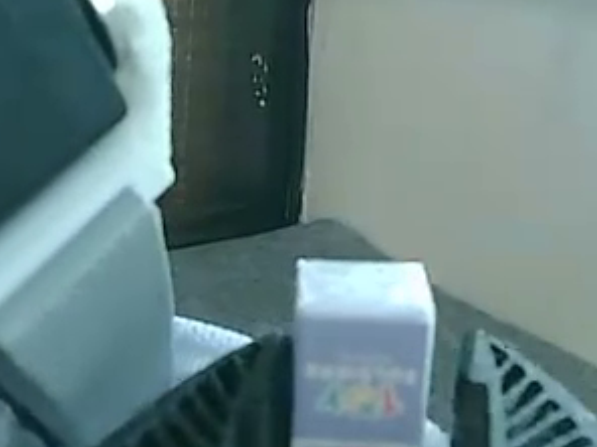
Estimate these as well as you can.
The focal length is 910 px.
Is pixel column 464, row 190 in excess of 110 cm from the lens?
No.
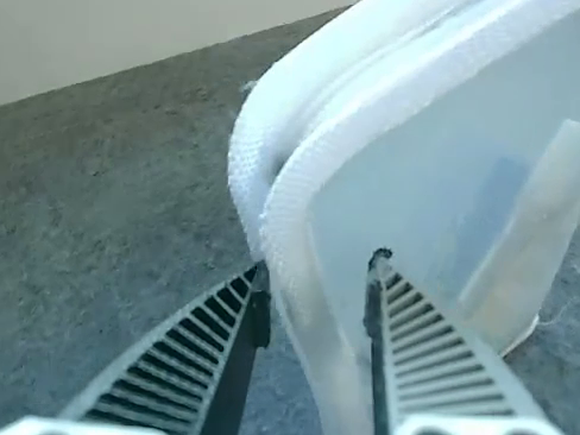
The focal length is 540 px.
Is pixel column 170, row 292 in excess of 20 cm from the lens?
Yes.
